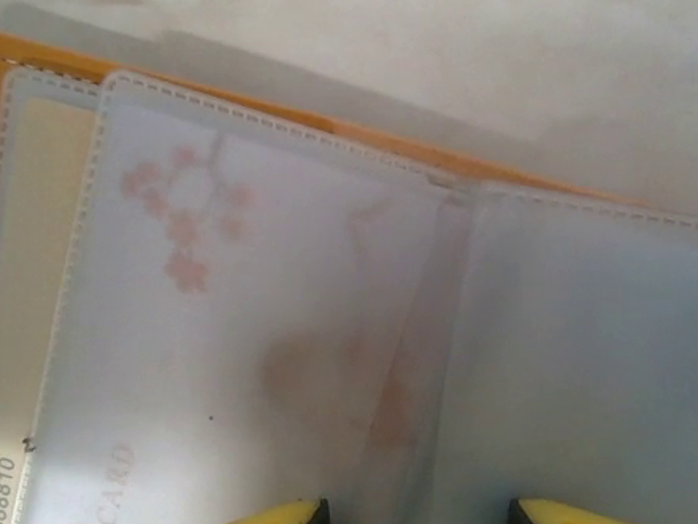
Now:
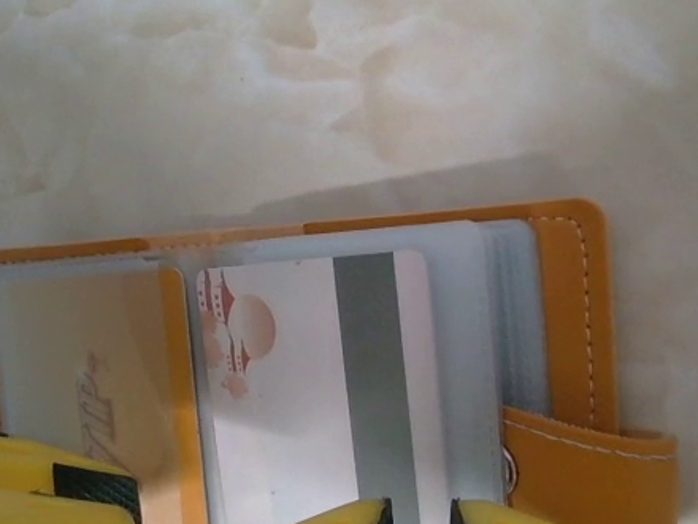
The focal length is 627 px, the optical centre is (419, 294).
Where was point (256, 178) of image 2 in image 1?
[574, 87]
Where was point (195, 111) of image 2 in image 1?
out of view
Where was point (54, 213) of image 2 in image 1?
[153, 48]
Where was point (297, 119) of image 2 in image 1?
[673, 16]
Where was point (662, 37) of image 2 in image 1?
out of view
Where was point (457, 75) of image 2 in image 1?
out of view
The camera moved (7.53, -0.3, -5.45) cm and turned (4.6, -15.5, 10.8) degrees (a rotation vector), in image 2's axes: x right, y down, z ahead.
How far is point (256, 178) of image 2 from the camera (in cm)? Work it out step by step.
Match in image 1: (574, 87)
Lens distortion: small
Without the rotation = (574, 87) rotated by (-4.6, 15.5, -10.8) degrees = (722, 80)
Shift in x = 722 - 256 = 466 px
Pixels from centre = 722 - 419 = 303 px
Depth = (focal length × move right - pixels from centre × move ahead) / shift = (627 × 7.53 - 303 × (-5.45)) / 466 = (4721.31 - (-1651.35)) / 466 = 6372.66 / 466 = 13.7 cm
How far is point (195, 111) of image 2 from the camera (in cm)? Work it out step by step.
Match in image 1: out of view, so can't triangulate
Depth ≈ 14.1 cm
